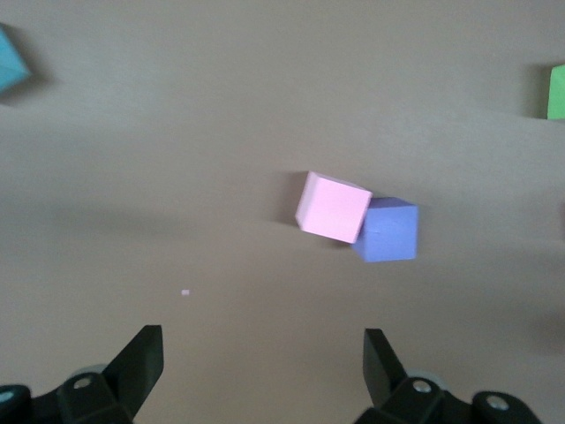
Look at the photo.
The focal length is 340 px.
Question: Compute the lateral displacement of the purple block at pixel (389, 231) from the center of the fingertips. A rough figure will do.
Answer: 0.12 m to the right

Question: How should I move, left or right, to get my gripper in line with the sky blue block at pixel (14, 71)?
Answer: left

Question: What is the distance between the camera and the matte pink foam cube at pixel (332, 207)? A rough figure will do.
Answer: 0.36 m

Question: Robot self-check: advance 0.11 m in gripper direction; still short of the purple block at pixel (389, 231)? Write 1 for yes and 0 for no.
Answer: 1

Question: In the tool frame, what's the up-or-down component of the offset to the sky blue block at pixel (14, 71) from the tool axis? A rough figure will do.
Answer: 0.19 m up

